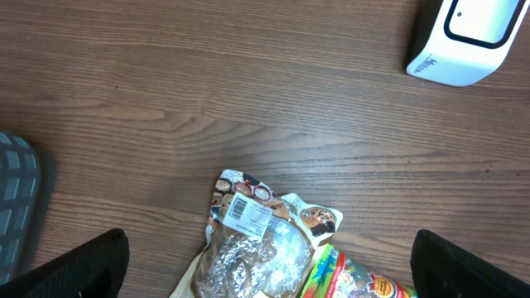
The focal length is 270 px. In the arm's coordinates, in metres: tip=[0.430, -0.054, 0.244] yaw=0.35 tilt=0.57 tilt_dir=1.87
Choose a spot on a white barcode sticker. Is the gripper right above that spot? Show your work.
White barcode sticker: pixel (247, 218)
Where the gripper would land: (259, 199)
Offset right in the image ≈ -0.014 m
Offset up in the image ≈ -0.020 m
Image right, in the arm's axes = (cos(yaw), sin(yaw)) = (cos(0.35), sin(0.35)) = (0.939, 0.343)
Image up, in the arm's axes = (-sin(yaw), cos(yaw)) = (-0.343, 0.939)
Move = offset right · image right + offset up · image up = -0.014 · (0.939, 0.343) + (-0.020) · (-0.343, 0.939) = (-0.006, -0.024) m
New position = tip + move = (0.430, -0.054) + (-0.006, -0.024) = (0.424, -0.078) m
Length of the move = √((-0.006)² + (-0.024)²) = 0.025 m
Lined up (within 0.02 m)? 0.025 ≥ 0.02, so no
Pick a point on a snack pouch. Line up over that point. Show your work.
Snack pouch: pixel (271, 231)
Where the gripper would land: (259, 199)
Offset right in the image ≈ 0.013 m
Offset up in the image ≈ -0.035 m
Image right, in the arm's axes = (cos(yaw), sin(yaw)) = (cos(0.35), sin(0.35)) = (0.939, 0.343)
Image up, in the arm's axes = (-sin(yaw), cos(yaw)) = (-0.343, 0.939)
Move = offset right · image right + offset up · image up = 0.013 · (0.939, 0.343) + (-0.035) · (-0.343, 0.939) = (0.024, -0.028) m
New position = tip + move = (0.430, -0.054) + (0.024, -0.028) = (0.454, -0.082) m
Length of the move = √(0.024² + (-0.028)²) = 0.037 m
Already lined up (within 0.02 m)? 0.037 ≥ 0.02, so no
